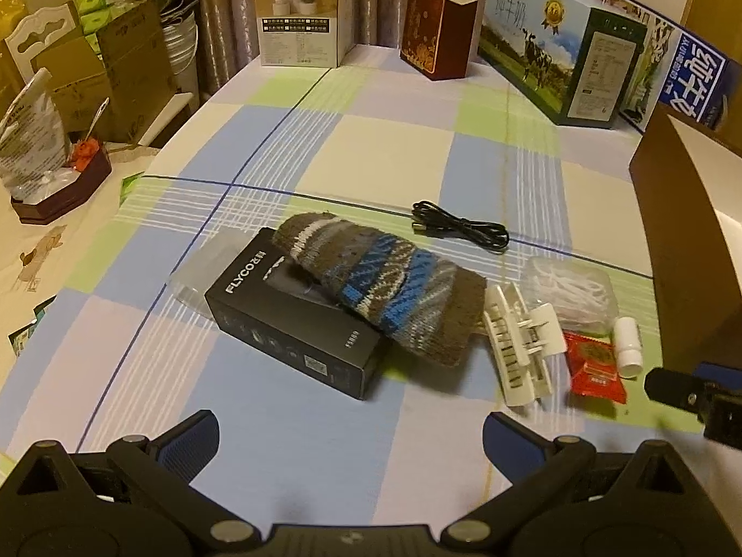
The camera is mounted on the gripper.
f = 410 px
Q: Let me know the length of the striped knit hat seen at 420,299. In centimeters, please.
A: Estimated 14.1 cm.
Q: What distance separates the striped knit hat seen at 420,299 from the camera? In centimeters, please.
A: About 25.1 cm.
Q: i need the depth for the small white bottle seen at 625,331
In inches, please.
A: 11.1 in, roughly.
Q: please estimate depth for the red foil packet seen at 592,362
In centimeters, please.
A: About 25.7 cm.
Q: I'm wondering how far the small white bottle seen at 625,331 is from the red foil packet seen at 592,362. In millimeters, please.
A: approx 63 mm
